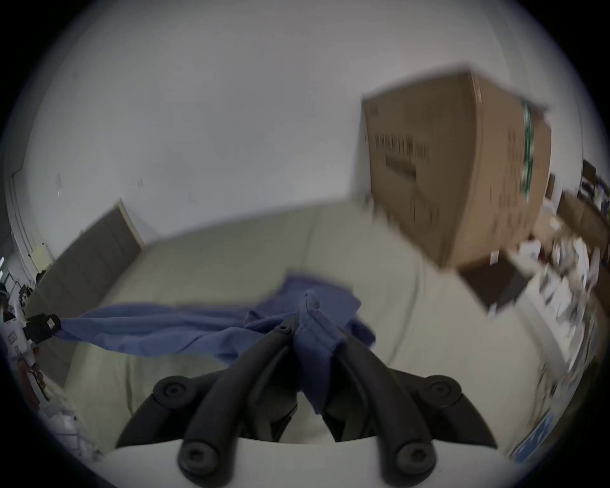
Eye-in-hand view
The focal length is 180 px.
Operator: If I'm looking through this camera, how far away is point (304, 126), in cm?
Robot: 68.3
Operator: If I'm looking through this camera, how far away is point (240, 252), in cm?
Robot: 61.0
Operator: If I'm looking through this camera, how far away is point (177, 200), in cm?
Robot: 82.5
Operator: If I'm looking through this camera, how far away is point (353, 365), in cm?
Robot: 6.0
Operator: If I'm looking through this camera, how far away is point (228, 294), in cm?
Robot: 44.6
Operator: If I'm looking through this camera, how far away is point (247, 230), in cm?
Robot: 74.9
